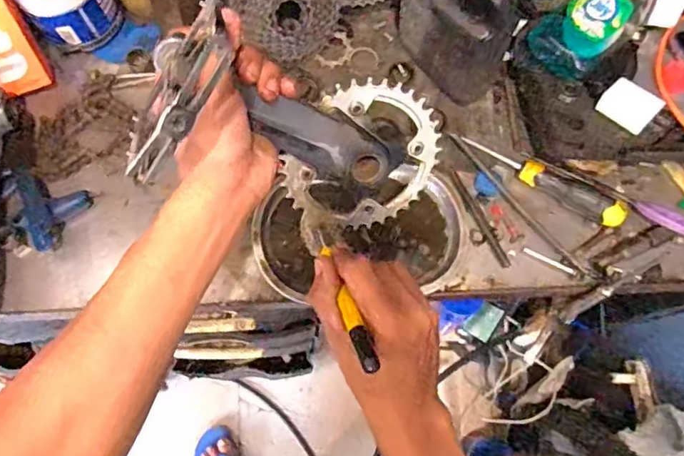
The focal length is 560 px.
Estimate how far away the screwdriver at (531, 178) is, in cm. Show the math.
Opposite edges: (451, 134), (624, 222)
Actual span parallel to the image plane ≈ 21.5 cm
Span in pixels = √((624 − 451)² + (222 − 134)²) = 194 px
Distance from the camera = focal length × actual span / span in pixels = 560 × 21.5 / 194 = 62.1 cm
